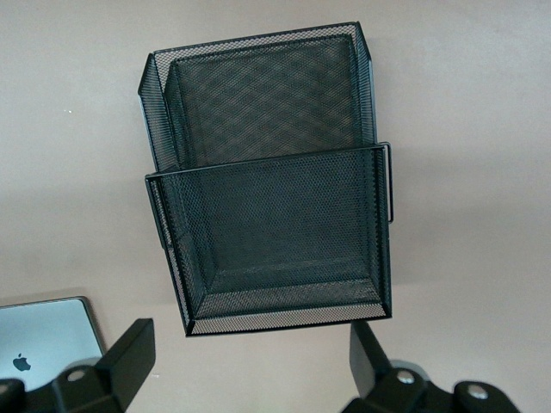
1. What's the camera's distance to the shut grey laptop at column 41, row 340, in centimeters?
58.1 cm.
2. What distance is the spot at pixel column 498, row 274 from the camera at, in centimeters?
52.5 cm.
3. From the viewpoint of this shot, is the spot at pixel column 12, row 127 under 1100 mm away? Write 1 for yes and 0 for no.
1
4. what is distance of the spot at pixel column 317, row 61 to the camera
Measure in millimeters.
449 mm.
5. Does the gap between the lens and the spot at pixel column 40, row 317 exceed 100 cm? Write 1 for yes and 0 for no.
0
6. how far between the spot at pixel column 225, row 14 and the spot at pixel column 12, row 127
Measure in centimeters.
35.5 cm.
